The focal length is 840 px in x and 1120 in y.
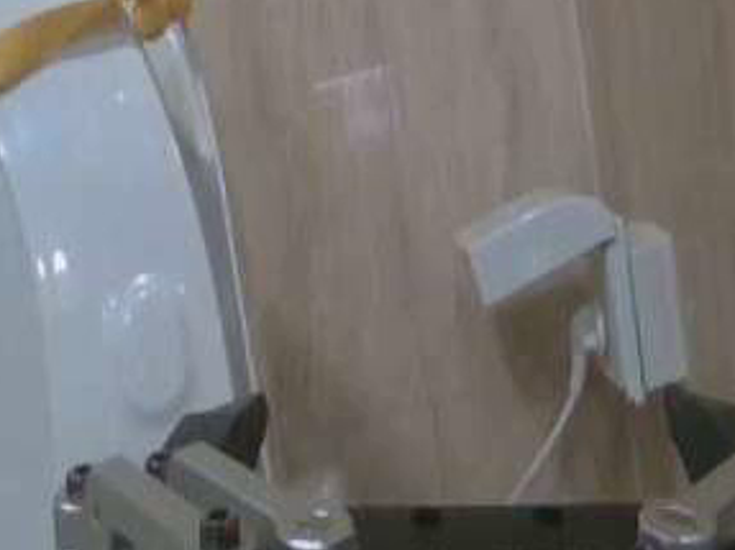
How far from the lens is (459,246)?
68.5 centimetres

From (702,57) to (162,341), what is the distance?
378 mm

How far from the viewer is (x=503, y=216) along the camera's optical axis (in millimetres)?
647

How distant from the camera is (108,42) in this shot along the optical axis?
1.287ft

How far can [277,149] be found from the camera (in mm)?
686

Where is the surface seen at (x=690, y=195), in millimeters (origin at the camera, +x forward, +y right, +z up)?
(581, 235, 43)

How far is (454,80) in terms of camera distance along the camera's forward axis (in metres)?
0.687

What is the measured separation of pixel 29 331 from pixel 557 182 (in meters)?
0.416

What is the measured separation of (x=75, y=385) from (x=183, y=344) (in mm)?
48

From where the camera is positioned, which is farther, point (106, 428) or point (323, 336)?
point (323, 336)

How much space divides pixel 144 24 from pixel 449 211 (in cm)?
34.4

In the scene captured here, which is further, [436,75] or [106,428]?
[436,75]

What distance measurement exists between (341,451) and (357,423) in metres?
0.021

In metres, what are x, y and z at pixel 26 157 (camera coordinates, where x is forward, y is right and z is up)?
(0.388, -0.155, 0.041)

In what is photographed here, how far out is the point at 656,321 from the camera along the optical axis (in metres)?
0.612

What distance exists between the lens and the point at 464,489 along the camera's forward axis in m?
0.682

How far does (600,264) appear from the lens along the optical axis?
24.63 inches

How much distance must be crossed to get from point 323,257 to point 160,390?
0.328 m

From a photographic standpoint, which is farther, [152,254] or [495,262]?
[495,262]

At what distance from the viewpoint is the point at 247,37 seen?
0.687 meters

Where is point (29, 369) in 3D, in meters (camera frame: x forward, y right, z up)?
(0.459, -0.179, -0.036)
